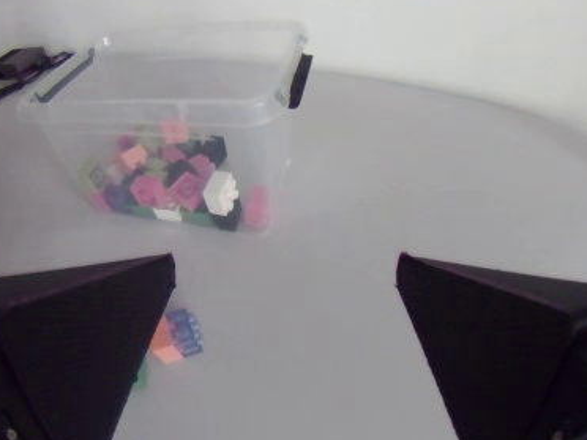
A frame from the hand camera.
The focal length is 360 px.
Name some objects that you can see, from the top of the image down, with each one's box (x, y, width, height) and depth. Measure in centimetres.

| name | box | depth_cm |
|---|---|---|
| clear plastic storage box | [17, 22, 294, 208] | 25.3 |
| pink toy block | [161, 118, 28, 26] | 27.7 |
| pink toy block | [118, 145, 30, 27] | 32.1 |
| pink toy block | [188, 155, 28, 25] | 30.8 |
| green toy block | [77, 159, 33, 35] | 35.9 |
| white toy block | [202, 170, 36, 46] | 33.8 |
| pink toy block | [167, 172, 38, 39] | 34.5 |
| pink toy block | [129, 175, 40, 33] | 35.9 |
| pink toy block | [243, 186, 27, 43] | 36.1 |
| pink toy block | [150, 319, 33, 45] | 25.7 |

